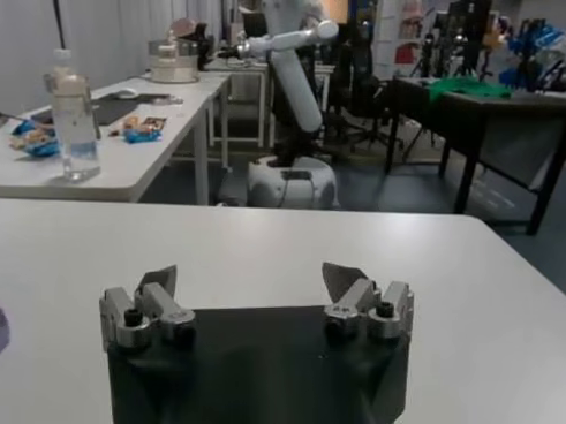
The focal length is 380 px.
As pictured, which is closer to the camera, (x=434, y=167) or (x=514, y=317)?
(x=514, y=317)

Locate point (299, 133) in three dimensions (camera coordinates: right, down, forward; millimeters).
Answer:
(98, -495, 2423)

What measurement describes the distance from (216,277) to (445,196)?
2.738 m

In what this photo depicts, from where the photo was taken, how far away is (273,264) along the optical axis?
494mm

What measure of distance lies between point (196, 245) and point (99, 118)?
0.885 meters

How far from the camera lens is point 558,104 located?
2064 mm

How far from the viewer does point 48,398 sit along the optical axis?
29.6 centimetres

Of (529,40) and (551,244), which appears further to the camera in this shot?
(529,40)

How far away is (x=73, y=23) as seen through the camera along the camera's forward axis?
2.875 meters

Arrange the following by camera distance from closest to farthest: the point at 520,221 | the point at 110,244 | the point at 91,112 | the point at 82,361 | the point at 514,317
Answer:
the point at 82,361, the point at 514,317, the point at 110,244, the point at 91,112, the point at 520,221

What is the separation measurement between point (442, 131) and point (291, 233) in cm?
207.1

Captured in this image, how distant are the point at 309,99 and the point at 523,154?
1.304m

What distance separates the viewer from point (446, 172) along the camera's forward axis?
3.357m

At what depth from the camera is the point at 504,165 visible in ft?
8.027

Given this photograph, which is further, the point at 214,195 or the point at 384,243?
the point at 214,195

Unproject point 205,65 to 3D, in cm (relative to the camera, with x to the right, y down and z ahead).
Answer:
(-59.6, -112.5, 290.6)

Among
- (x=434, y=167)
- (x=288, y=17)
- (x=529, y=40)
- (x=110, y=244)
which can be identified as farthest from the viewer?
(x=529, y=40)

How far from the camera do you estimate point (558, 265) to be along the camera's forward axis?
6.850 ft

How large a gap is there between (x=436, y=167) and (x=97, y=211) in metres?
3.347

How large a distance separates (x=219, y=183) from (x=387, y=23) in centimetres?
330.4

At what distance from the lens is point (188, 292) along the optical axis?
432 mm

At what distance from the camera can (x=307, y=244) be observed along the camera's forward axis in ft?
1.778

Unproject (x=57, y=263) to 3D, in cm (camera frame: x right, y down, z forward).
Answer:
(-28.7, 6.5, 46.6)
